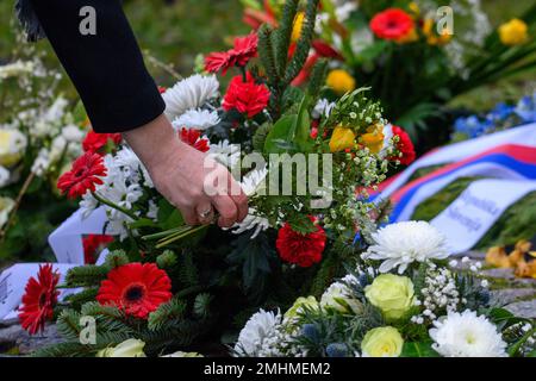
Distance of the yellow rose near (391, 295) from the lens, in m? 1.373 m
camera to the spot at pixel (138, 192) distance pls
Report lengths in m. 1.660 m
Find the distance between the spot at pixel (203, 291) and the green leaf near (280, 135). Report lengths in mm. 272 mm
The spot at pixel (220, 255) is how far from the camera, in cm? 166.5 cm
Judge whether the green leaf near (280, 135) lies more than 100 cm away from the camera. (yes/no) yes
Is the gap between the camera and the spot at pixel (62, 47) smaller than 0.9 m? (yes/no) no
